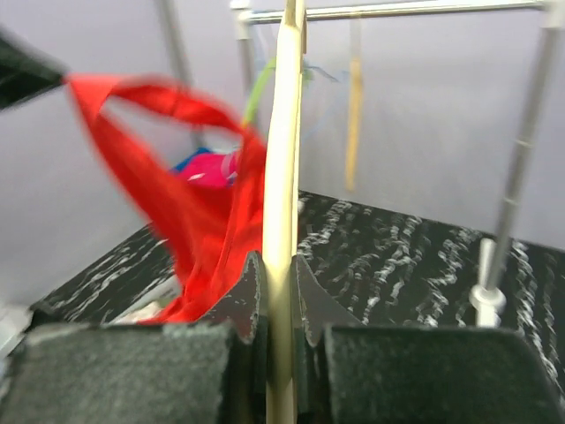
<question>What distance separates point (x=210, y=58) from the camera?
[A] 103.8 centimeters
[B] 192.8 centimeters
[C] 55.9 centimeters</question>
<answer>A</answer>
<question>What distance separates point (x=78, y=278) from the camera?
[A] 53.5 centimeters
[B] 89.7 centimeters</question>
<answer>B</answer>
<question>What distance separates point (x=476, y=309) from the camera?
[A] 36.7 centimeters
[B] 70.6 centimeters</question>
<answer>B</answer>
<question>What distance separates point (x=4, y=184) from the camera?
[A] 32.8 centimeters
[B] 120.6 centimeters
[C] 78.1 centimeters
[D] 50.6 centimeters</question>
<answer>C</answer>
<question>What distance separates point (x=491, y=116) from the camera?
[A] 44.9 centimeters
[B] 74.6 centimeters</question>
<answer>B</answer>
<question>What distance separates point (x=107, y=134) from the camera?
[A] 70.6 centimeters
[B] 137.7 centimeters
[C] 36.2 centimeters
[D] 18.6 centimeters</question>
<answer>C</answer>
